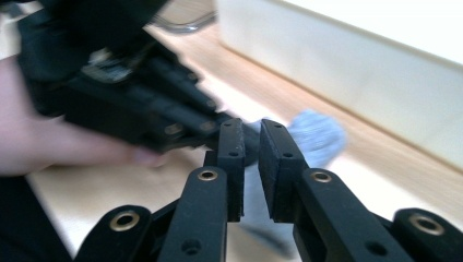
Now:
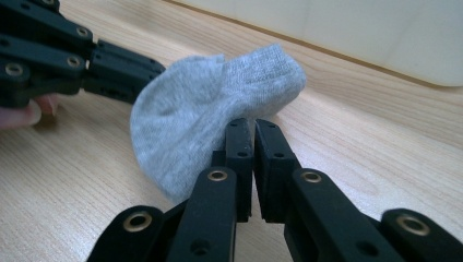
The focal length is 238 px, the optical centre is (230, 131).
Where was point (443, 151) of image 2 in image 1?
out of view
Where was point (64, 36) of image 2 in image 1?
moved
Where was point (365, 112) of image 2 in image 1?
[397, 186]
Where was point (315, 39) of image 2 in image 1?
[360, 113]
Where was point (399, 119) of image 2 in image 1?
[427, 198]
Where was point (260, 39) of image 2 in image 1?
[311, 102]
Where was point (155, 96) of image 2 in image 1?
hidden
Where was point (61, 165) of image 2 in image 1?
[142, 184]
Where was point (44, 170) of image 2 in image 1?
[129, 186]
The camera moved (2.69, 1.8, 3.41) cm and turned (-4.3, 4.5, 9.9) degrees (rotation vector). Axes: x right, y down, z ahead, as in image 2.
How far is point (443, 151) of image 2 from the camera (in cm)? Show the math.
In image 1: out of view, so can't triangulate
Depth by eye ≈ 13.0 cm
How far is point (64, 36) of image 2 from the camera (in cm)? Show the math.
In image 1: it moved, so can't triangulate
Depth by eye ≈ 11.9 cm
